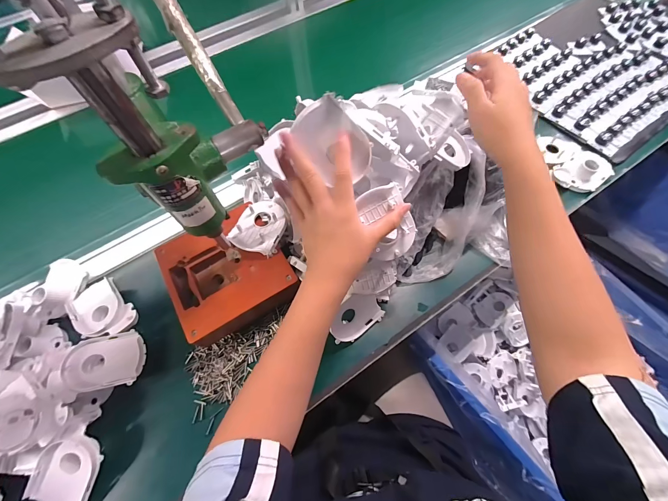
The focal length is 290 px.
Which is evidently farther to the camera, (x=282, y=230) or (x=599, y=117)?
(x=599, y=117)

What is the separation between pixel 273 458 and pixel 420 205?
36.7cm

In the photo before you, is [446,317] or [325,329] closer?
[325,329]

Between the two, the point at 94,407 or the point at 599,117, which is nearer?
the point at 94,407

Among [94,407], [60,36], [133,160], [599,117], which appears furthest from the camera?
[599,117]

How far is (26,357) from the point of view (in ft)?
1.263

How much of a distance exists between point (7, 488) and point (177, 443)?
18.1cm

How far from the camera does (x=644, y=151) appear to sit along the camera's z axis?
51.4 centimetres

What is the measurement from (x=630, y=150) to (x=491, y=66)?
1.381ft

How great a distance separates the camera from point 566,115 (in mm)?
558

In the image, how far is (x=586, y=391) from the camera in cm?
23.6

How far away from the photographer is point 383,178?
315mm

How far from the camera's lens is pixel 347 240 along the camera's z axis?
0.285 metres

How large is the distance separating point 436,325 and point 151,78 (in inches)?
26.16

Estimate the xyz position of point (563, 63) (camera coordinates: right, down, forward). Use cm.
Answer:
(49.2, -40.1, 61.7)

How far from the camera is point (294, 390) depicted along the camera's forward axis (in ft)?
0.930

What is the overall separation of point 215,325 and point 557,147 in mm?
641

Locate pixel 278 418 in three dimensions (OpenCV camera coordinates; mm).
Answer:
(-52, 157, 270)

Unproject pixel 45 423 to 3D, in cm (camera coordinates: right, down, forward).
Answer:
(-32.5, 19.5, 32.5)

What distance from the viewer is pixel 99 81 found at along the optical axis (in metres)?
0.166

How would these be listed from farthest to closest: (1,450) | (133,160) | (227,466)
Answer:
(1,450) > (227,466) > (133,160)

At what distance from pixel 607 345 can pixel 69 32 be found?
1.427 ft

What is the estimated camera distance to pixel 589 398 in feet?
0.759
